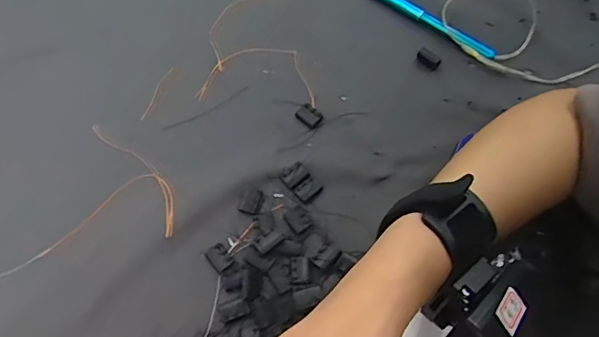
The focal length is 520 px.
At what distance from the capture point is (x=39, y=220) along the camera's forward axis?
621 millimetres

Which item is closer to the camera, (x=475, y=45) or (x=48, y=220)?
(x=475, y=45)

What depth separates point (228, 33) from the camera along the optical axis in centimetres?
45.1

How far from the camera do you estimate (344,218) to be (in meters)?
0.381

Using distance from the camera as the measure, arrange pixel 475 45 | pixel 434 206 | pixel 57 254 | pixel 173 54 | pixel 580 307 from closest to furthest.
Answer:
pixel 434 206 < pixel 580 307 < pixel 57 254 < pixel 475 45 < pixel 173 54

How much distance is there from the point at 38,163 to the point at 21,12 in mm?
171

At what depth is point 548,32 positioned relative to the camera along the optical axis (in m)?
0.439

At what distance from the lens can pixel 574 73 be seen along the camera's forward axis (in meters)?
0.423

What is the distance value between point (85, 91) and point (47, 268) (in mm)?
255

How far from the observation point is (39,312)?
389 millimetres

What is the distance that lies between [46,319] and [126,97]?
0.266 m

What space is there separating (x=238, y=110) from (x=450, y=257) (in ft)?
0.825

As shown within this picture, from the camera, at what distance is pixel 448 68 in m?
0.436

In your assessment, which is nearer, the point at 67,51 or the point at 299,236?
the point at 299,236

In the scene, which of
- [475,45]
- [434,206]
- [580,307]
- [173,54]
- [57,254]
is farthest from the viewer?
[173,54]

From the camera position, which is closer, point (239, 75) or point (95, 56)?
point (239, 75)

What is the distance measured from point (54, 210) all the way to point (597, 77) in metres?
0.588

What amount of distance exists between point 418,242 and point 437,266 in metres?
0.014

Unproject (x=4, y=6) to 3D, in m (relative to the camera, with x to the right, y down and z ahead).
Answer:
(-0.317, -0.174, 0.555)

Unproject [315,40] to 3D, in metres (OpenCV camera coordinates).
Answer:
(0.014, -0.112, 0.451)

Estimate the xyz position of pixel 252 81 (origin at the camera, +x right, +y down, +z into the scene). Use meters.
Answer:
(-0.040, -0.076, 0.448)

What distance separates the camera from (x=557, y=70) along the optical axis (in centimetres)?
42.5

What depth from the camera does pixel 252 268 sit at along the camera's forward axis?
0.367 m
